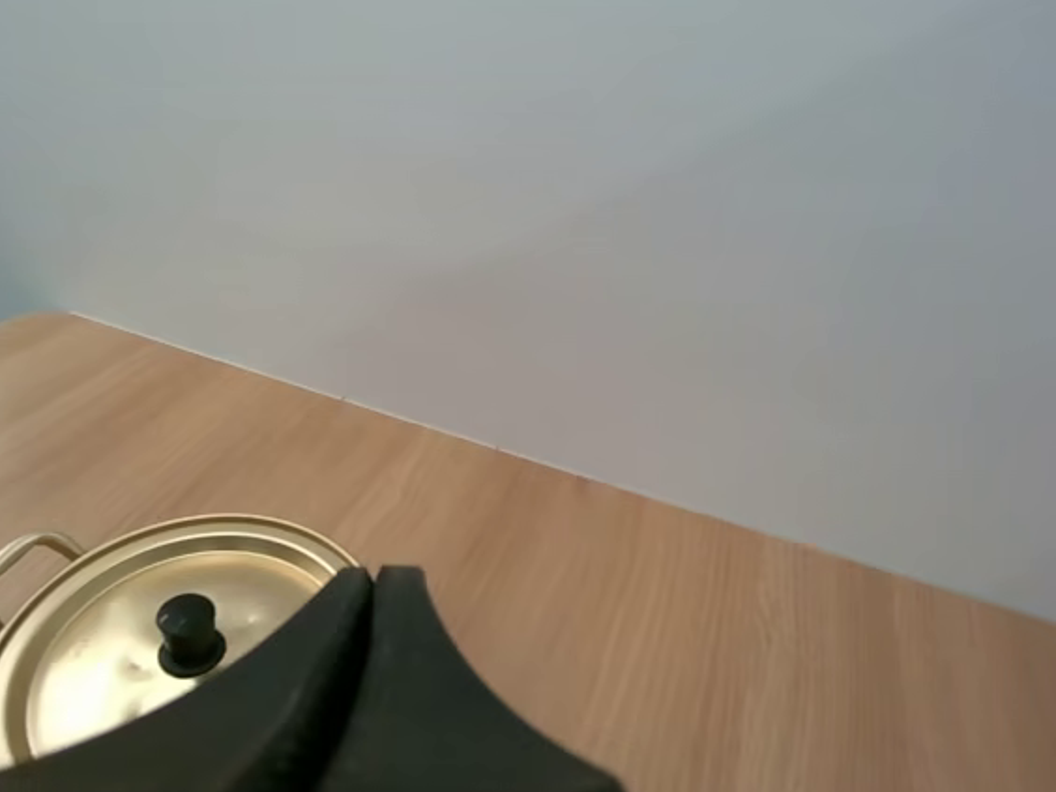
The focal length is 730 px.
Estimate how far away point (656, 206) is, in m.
0.42
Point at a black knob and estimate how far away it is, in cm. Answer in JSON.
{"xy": [191, 645], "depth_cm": 29.5}
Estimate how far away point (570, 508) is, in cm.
51.5
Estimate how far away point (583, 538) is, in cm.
49.1
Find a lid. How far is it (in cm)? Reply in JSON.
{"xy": [58, 674], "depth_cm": 30.2}
